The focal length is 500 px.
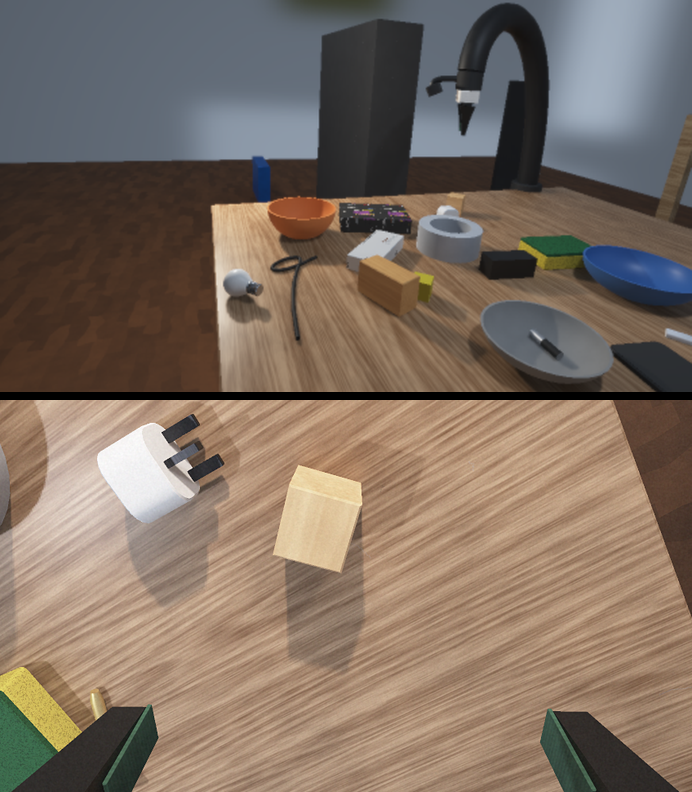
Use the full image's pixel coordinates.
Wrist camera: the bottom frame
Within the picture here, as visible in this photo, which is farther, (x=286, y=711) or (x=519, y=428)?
(x=286, y=711)

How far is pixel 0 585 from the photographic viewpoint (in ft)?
0.994

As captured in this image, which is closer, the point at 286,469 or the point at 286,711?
the point at 286,469

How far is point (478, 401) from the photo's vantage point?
10.01 inches

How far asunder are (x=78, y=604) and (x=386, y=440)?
20.9cm

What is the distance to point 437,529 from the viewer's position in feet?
0.932

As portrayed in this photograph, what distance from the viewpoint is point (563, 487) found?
273 millimetres

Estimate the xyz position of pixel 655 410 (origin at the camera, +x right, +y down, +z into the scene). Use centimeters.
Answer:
(61.1, -36.5, 99.1)

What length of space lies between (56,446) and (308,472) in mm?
136

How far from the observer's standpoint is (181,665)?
1.071 feet

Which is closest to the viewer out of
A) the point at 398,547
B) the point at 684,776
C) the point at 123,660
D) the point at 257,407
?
the point at 257,407

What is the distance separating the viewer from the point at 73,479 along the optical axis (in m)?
0.274

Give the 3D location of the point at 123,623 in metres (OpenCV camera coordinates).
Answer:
(-0.139, 0.018, 0.313)

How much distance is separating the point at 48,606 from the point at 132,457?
13.5 cm

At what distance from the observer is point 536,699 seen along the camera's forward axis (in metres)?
0.335

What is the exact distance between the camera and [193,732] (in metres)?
0.351
